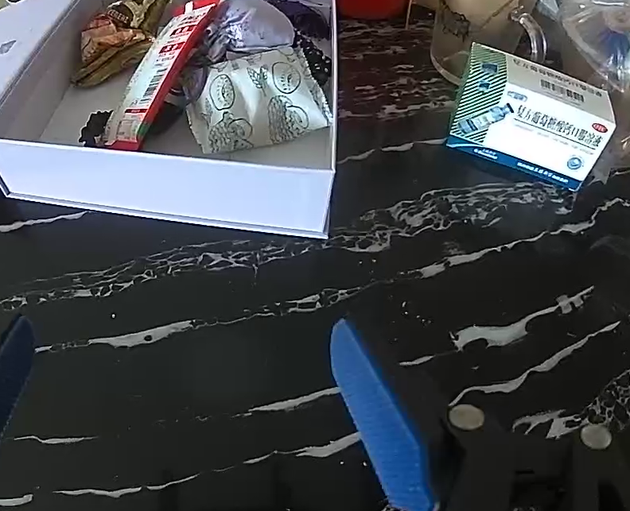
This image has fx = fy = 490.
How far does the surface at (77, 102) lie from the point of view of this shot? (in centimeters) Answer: 34.9cm.
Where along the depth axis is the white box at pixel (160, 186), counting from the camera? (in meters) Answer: 0.278m.
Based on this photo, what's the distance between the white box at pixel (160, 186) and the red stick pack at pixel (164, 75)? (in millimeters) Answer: 85mm.
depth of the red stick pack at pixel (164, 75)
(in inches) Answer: 11.9in.
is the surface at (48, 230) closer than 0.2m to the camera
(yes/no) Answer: No.
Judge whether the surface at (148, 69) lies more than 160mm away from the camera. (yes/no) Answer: Yes.
